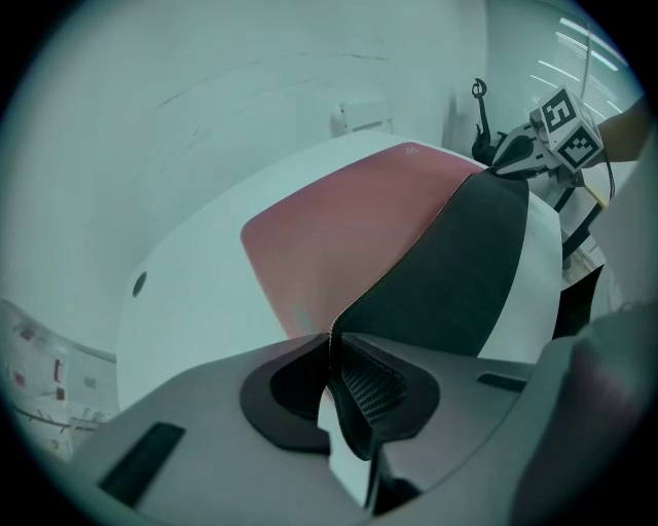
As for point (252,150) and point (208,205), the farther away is point (252,150).
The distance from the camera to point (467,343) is 0.111 m.
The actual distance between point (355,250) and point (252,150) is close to 0.534 m.
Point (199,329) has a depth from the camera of 0.140 m.
